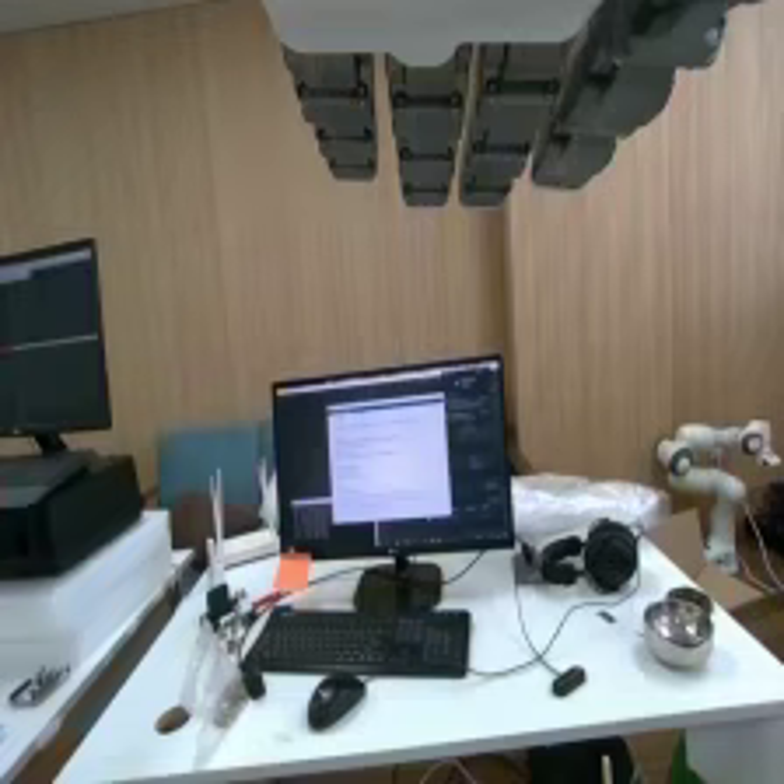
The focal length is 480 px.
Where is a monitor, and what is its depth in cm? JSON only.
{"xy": [390, 460], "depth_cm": 110.6}
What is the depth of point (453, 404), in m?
1.087
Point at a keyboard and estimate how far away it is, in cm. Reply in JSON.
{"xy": [358, 645], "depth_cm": 94.9}
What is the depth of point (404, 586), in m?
1.126
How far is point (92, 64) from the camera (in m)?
2.769
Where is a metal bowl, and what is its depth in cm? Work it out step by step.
Location: (677, 628)
Opposite edges: (645, 633), (708, 633)
Apparent span = 708 - 645 = 63 px
Real span ~ 10.3 cm
Depth = focal length * real span / apparent span = 480 * 10.3 / 63 = 78.5 cm
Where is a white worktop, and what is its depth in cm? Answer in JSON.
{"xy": [509, 708], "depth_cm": 78.4}
